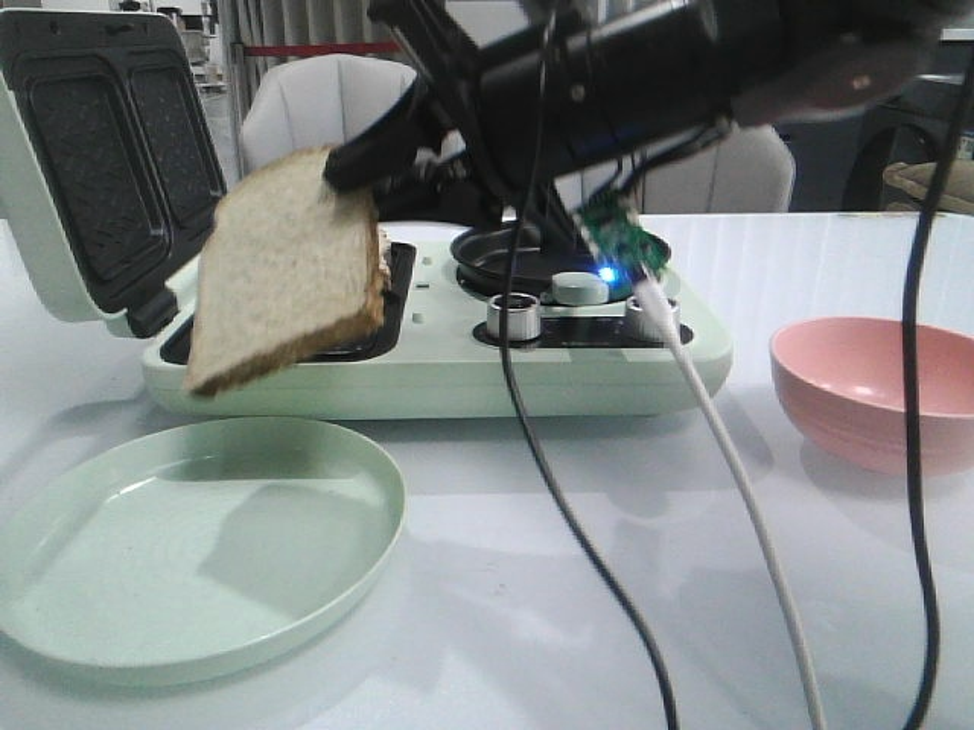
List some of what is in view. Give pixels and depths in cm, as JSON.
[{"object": "green breakfast maker lid", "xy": [111, 161], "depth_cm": 46.6}]
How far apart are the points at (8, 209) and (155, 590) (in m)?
0.213
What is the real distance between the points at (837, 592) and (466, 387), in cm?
21.2
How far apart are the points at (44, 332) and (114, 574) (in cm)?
37.9
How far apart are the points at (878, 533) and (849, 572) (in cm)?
3.7
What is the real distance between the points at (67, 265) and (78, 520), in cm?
13.3
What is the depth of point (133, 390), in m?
0.530
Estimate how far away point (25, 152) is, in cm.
37.5
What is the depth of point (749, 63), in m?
0.272
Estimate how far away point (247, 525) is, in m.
0.372
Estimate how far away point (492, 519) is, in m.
0.390
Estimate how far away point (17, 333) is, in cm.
62.6
